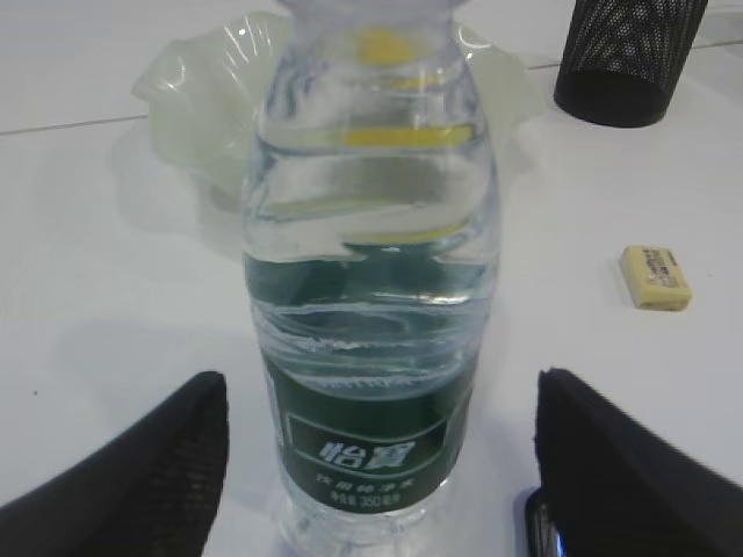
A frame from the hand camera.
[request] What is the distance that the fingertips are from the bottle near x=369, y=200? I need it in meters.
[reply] 0.180 meters
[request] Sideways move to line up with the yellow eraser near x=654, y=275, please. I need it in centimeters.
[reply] 12.6 centimeters to the right
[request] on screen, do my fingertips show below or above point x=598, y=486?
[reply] above
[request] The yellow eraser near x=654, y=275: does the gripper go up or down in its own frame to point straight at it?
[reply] down
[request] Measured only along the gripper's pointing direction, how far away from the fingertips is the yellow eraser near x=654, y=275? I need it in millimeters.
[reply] 144 millimeters
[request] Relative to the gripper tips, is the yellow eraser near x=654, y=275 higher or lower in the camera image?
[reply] higher
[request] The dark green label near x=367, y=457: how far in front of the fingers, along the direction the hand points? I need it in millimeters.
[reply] 13 millimeters
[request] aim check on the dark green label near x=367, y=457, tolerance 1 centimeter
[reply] no
